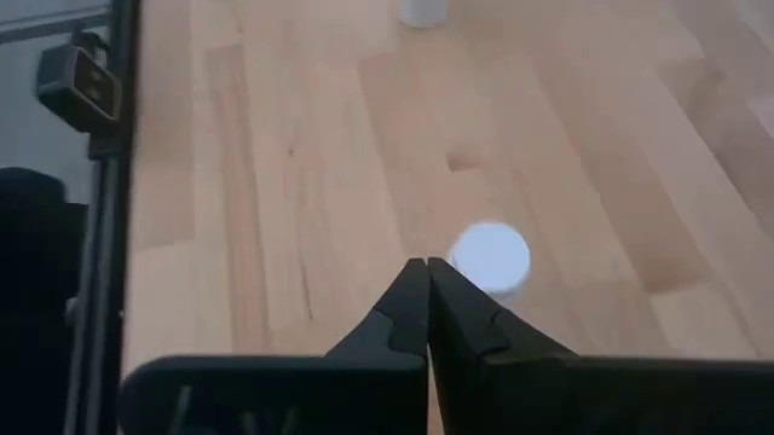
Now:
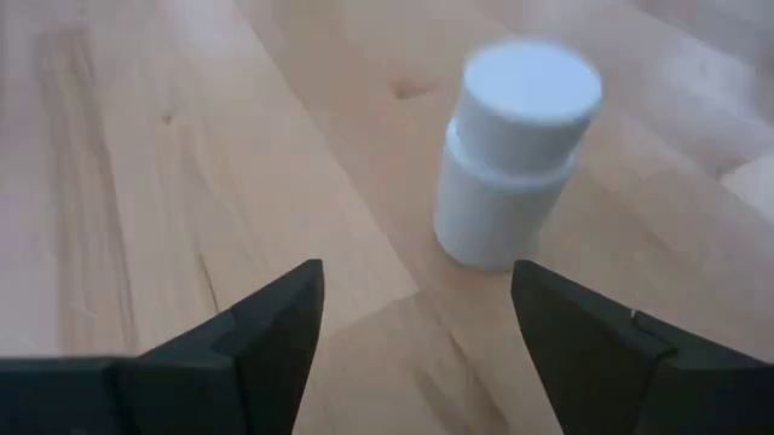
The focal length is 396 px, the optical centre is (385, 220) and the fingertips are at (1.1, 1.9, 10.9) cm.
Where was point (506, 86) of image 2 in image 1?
[480, 259]
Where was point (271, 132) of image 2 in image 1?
[356, 182]
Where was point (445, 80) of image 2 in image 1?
[491, 157]
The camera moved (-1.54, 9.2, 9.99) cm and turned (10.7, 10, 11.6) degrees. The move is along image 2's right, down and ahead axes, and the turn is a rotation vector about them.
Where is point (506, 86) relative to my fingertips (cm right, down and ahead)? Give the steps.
In image 1: (480, 259)
Lens distortion: small
Without the rotation = (480, 259) rotated by (-10.7, -10, -11.6) degrees = (425, 320)
Parallax in y = 320 - 86 = 234 px
Pixels from centre = 320 - 220 = 100 px
Depth = (focal length * move down - pixels from centre * move ahead) / parallax = (396 * 9.2 - 100 * 9.99) / 234 = (3643.2 - 999) / 234 = 2644.2 / 234 = 11.3 cm
Right of the camera = (x - centre x) * depth / focal length = (506 - 385) * 11.3 / 396 = 3.5 cm
Down from the camera = (y - centre y) * depth / focal length = (86 - 220) * 11.3 / 396 = -3.8 cm
From the fingertips = (right, down, depth) - fingertips = (3.5, -3.8, 11.3) - (1.1, 1.9, 10.9) = (2.4, -5.7, 0.4) cm
Would the fingertips close on that exact spot? no
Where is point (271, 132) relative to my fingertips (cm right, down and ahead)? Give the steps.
In image 1: (356, 182)
Lens distortion: small
Without the rotation = (356, 182) rotated by (-10.7, -10, -11.6) degrees = (285, 270)
Parallax in y = 270 - 132 = 138 px
Pixels from centre = 270 - 220 = 50 px
Depth = (focal length * move down - pixels from centre * move ahead) / parallax = (396 * 9.2 - 50 * 9.99) / 138 = (3643.2 - 499.5) / 138 = 3143.7 / 138 = 22.8 cm
Right of the camera = (x - centre x) * depth / focal length = (271 - 385) * 22.8 / 396 = -6.6 cm
Down from the camera = (y - centre y) * depth / focal length = (132 - 220) * 22.8 / 396 = -5.1 cm
From the fingertips = (right, down, depth) - fingertips = (-6.6, -5.1, 22.8) - (1.1, 1.9, 10.9) = (-7.7, -7.0, 11.9) cm
Would the fingertips close on that exact spot? no
